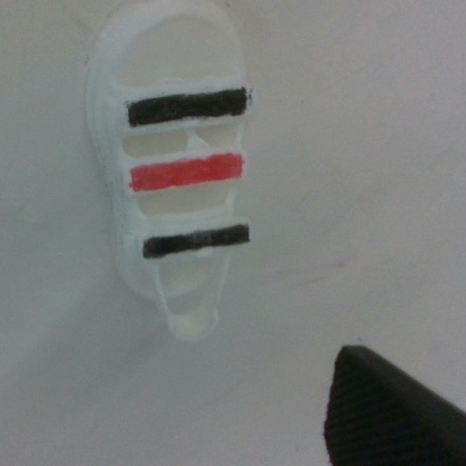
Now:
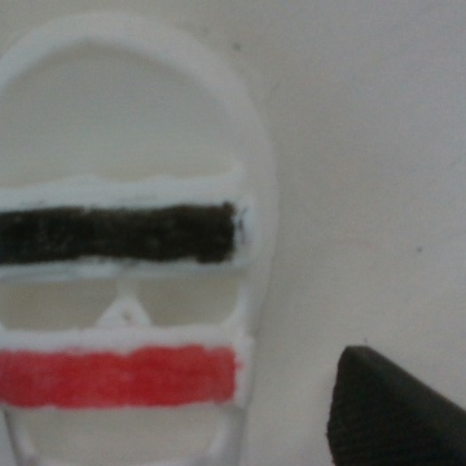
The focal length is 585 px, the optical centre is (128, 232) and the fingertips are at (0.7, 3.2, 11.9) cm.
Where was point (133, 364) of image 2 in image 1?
[208, 163]
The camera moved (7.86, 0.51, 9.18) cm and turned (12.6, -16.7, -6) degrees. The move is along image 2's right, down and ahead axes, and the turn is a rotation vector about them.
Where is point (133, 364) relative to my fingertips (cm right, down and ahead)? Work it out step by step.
In image 1: (208, 163)
Lens distortion: small
Without the rotation = (208, 163) rotated by (-12.6, 16.7, 6) degrees = (395, 312)
Disparity in x = 395 - 133 = 262 px
Pixels from centre = 395 - 128 = 267 px
Depth = (focal length * move right - pixels from centre * move ahead) / disparity = (585 * 7.86 - 267 * 9.18) / 262 = (4598.1 - 2451.06) / 262 = 2147.04 / 262 = 8.2 cm
Right of the camera = (x - centre x) * depth / focal length = (133 - 128) * 8.2 / 585 = 0.1 cm
Down from the camera = (y - centre y) * depth / focal length = (364 - 232) * 8.2 / 585 = 1.9 cm
Offset = (right, down, depth) - fingertips = (0.1, 1.9, 8.2) - (0.7, 3.2, 11.9) = (-0.6, -1.3, -3.7) cm
Would closing now pinch that exact spot? no
